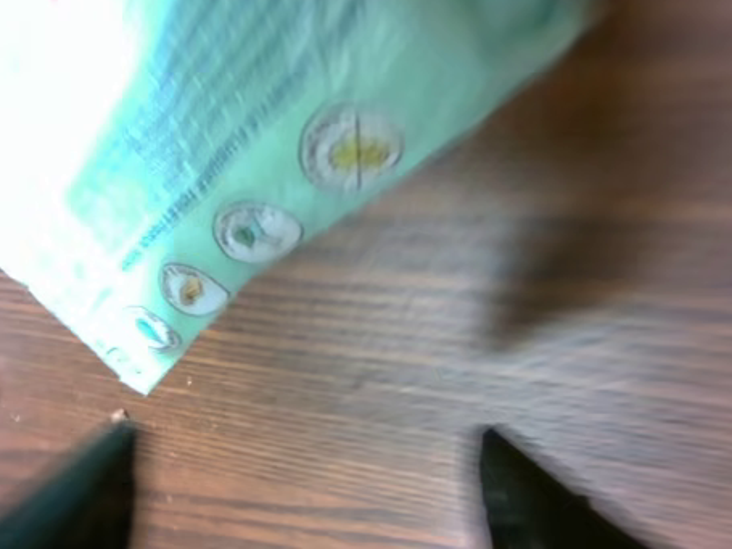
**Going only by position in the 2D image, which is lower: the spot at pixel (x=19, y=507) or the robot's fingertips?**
The spot at pixel (x=19, y=507) is lower in the 2D image.

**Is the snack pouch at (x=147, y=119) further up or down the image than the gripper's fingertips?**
The snack pouch at (x=147, y=119) is further up in the image.

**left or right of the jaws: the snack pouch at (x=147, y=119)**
Easy: left.

